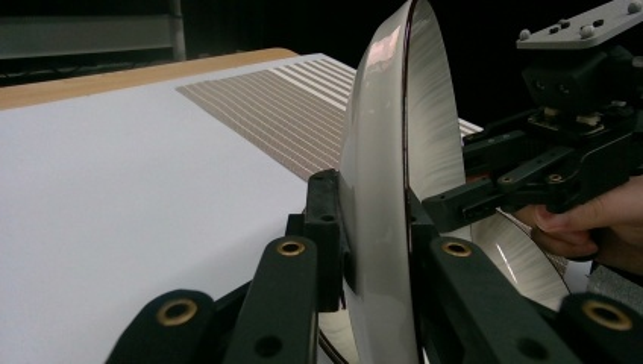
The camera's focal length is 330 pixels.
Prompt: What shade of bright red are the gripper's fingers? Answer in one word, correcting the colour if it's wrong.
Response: Black

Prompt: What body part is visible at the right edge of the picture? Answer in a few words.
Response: A person's hand

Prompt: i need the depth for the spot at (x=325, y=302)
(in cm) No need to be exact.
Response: 8 cm

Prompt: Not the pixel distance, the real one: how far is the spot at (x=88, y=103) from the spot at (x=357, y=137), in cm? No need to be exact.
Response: 39 cm

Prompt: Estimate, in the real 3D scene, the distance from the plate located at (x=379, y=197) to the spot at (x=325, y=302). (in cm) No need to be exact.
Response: 3 cm

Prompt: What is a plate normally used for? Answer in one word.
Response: Eating

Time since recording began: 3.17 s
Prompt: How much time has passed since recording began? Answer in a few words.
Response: 3.17 seconds

